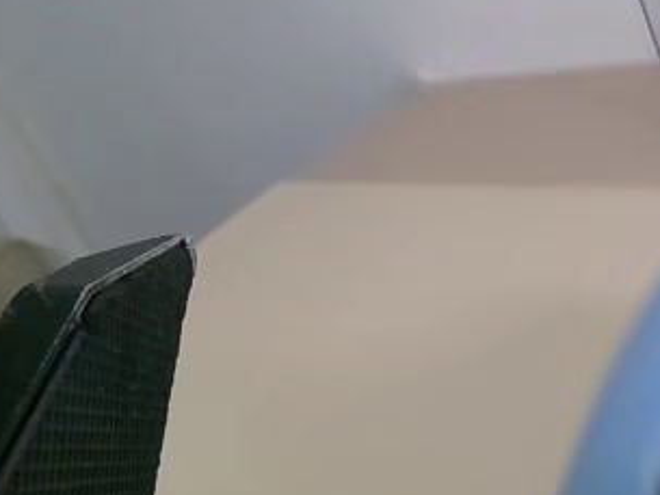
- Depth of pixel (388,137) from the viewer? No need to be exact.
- 76 cm
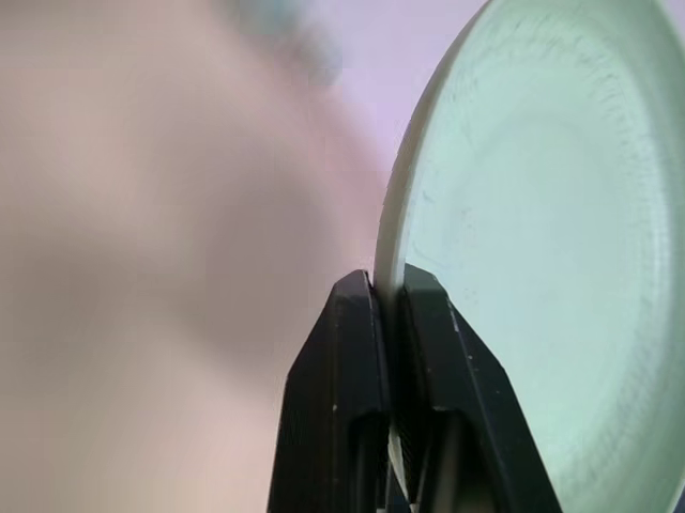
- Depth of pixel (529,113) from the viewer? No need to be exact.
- 13 cm
